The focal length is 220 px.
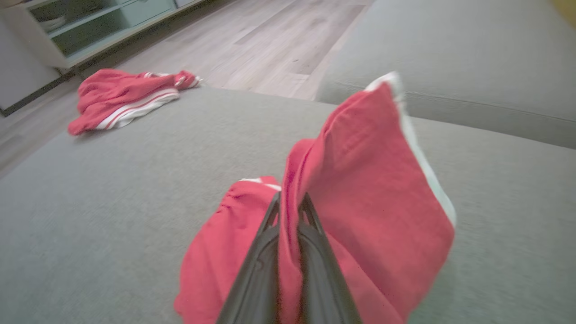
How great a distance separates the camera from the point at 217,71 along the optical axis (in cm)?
134.7

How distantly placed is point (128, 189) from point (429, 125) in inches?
15.70

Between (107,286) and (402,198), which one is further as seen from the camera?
(107,286)

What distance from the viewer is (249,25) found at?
1.81 metres

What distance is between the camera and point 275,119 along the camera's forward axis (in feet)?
1.09

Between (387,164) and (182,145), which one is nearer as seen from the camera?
(387,164)

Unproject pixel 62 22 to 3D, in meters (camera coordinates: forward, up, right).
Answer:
(1.367, 1.050, -1.507)

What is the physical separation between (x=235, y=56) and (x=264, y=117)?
134.9 cm

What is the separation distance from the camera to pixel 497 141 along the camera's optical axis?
0.853 ft

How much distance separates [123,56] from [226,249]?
2.31 metres

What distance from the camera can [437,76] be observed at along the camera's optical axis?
39.9 cm

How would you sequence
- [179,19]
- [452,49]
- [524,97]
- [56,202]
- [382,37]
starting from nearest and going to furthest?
[56,202] < [524,97] < [452,49] < [382,37] < [179,19]

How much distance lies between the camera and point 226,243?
0.16 meters

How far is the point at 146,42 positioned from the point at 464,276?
2598mm

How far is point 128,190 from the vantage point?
0.27 meters

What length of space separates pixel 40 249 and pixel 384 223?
371 mm

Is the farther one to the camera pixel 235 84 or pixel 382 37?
pixel 235 84

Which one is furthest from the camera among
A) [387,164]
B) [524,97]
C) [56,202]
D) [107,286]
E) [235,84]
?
[235,84]

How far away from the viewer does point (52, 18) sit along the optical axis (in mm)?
1352

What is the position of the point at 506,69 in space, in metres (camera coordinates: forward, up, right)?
(0.376, 0.198, 0.391)

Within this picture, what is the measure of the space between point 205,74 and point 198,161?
1.27m

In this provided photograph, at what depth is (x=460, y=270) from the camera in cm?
16.8

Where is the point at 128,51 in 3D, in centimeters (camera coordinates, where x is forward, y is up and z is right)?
(181.3, 108.0, -134.7)
